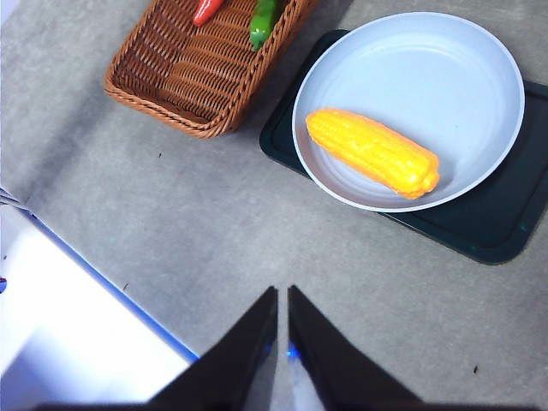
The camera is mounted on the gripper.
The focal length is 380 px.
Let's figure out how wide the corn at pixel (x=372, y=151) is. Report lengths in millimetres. 45 millimetres
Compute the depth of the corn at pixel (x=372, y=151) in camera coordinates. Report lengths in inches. 12.6 inches
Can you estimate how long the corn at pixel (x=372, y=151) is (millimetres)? 130 millimetres
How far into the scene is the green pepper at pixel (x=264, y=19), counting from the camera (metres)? 0.418 metres
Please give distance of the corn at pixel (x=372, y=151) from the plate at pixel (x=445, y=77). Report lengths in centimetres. 11.7 centimetres
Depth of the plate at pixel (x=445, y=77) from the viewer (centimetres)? 36.4 centimetres
